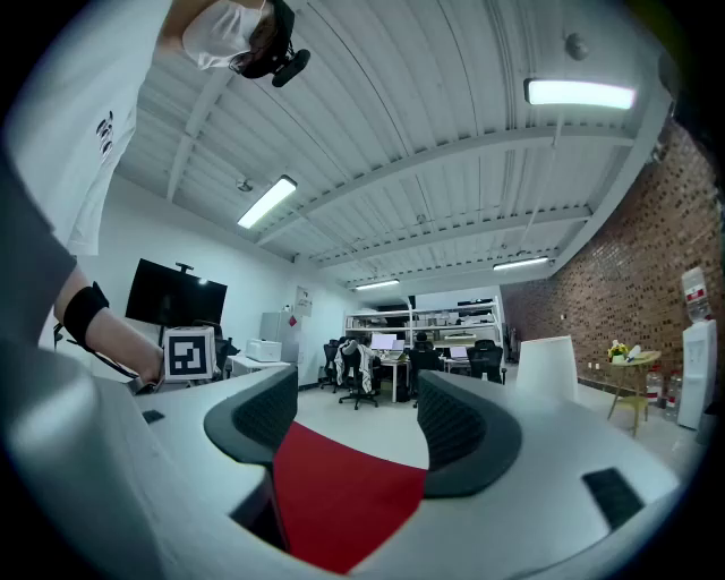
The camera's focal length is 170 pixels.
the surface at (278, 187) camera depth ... 1.5 m
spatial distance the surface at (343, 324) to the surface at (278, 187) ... 3.6 m
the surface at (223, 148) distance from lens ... 1.3 m
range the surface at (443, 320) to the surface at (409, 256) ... 1.6 m
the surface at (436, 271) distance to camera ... 3.9 m
